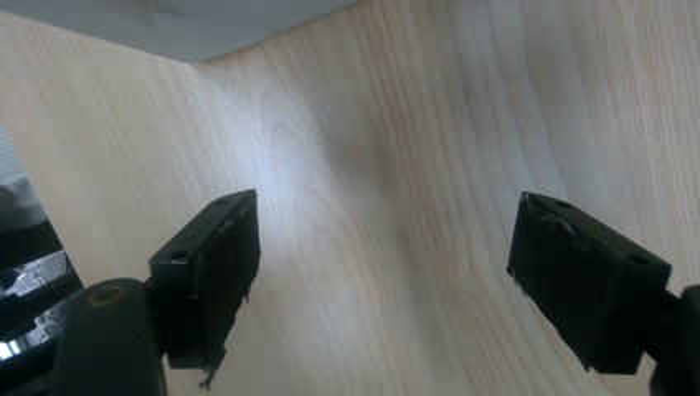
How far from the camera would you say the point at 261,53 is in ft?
0.514

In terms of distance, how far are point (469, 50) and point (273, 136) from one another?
9.3 cm

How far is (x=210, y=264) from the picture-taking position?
72 mm

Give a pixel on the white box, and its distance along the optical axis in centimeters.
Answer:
(165, 25), 10.5 centimeters

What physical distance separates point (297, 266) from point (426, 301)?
0.066 metres

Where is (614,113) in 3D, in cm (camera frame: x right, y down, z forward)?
(11.5, -3.7, 15.4)

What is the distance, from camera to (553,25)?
5.85 inches

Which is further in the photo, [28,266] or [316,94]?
[28,266]

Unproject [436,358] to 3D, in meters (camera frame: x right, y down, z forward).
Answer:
(0.045, 0.083, 0.183)

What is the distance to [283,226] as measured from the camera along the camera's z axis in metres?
0.173

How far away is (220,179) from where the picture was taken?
0.169m

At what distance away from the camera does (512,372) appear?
18.2cm

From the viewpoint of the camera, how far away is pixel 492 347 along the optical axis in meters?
0.180

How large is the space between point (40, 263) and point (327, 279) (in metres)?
0.372

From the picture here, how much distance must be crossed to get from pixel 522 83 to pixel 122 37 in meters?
0.149

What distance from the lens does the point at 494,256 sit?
6.71 inches

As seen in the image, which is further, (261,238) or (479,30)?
(261,238)
